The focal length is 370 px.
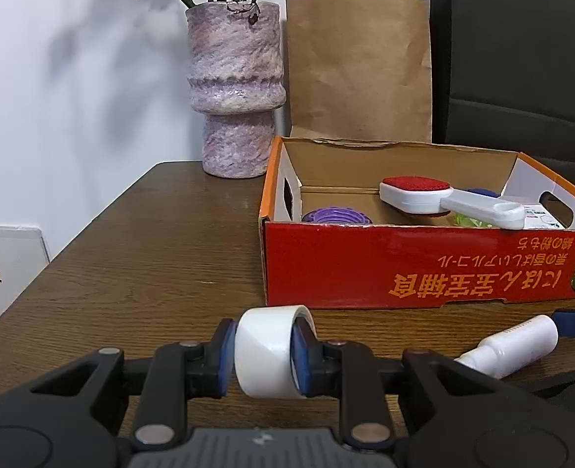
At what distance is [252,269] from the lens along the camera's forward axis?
12.20 inches

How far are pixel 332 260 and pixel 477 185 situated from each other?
0.32 m

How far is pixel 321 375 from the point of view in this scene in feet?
0.31

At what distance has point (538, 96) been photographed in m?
0.41

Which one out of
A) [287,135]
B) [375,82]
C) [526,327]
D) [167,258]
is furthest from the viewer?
[287,135]

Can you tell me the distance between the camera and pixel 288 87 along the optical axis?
53.1 cm

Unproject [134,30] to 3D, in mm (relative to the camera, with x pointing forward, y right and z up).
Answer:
(513, -252, 343)

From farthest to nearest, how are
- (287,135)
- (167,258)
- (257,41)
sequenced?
(287,135) > (257,41) > (167,258)

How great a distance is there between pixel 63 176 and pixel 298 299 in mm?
627

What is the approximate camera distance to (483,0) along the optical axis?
368 millimetres

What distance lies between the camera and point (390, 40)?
1.461 feet

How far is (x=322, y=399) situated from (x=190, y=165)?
1.483 ft

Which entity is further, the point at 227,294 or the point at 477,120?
the point at 477,120

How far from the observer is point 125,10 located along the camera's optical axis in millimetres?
495

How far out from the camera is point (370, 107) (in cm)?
48.1

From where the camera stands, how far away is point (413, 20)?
0.43 meters

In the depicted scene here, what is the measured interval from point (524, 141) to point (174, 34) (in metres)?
0.56

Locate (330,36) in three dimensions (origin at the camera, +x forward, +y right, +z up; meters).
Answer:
(0.463, 0.063, 0.276)

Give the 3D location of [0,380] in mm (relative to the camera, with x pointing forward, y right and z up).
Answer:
(181, -195, -101)

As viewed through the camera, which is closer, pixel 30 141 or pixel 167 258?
pixel 167 258

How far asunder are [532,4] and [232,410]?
587 mm

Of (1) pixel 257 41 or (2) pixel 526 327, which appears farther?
(1) pixel 257 41

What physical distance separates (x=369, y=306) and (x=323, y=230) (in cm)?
7.4
